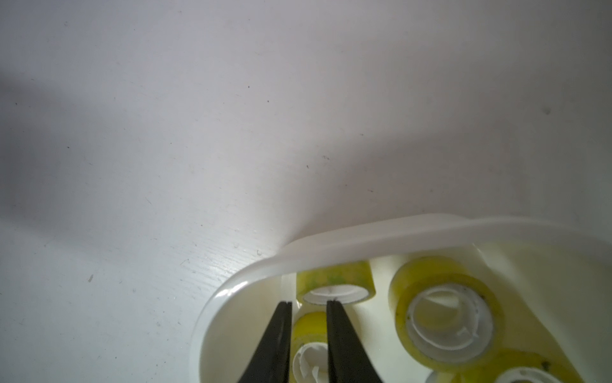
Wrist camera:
Distance from the jaw tips to the roll at (309, 334) along the approach axis, in mm? 17
Report the horizontal and vertical correction that brings the gripper in line with the roll at (309, 334). In mm, please. Use signs: + is right and down. +1, +44
